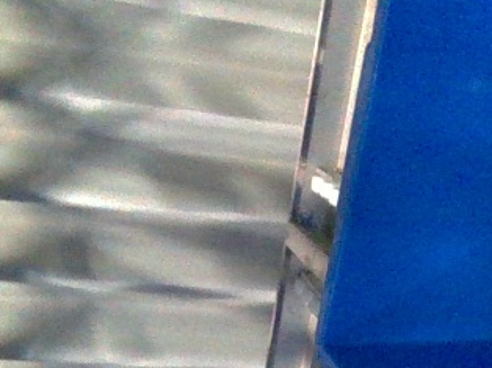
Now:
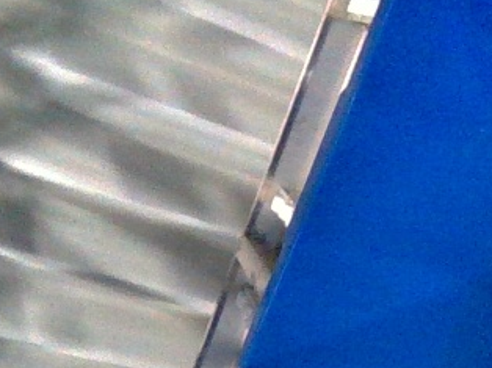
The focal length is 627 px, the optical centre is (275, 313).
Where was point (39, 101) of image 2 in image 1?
[70, 133]
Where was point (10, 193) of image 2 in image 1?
[61, 226]
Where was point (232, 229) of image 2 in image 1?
[277, 217]
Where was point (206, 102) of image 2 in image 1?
[226, 98]
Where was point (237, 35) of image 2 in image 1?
[244, 26]
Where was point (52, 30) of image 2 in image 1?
[68, 63]
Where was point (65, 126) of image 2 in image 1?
[96, 152]
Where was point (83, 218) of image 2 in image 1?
[132, 238]
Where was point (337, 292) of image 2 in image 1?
[400, 250]
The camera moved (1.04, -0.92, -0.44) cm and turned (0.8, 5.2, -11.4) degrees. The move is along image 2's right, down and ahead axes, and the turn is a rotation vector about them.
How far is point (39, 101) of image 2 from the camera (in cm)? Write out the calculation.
Same point in image 1: (70, 133)
Lens distortion: small
Corrected for the turn = (70, 133) rotated by (-0.8, -5.2, 11.4) degrees = (47, 93)
Disparity in x = 47 − 39 = 8 px, too small to triangulate
Estimated depth ≈ 95.3 cm
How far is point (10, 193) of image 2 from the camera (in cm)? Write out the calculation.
Same point in image 1: (61, 226)
Lens distortion: small
Corrected for the turn = (61, 226) rotated by (-0.8, -5.2, 11.4) degrees = (18, 184)
Disparity in y = 184 − 193 = -9 px, too small to triangulate
Estimated depth ≈ 99.7 cm
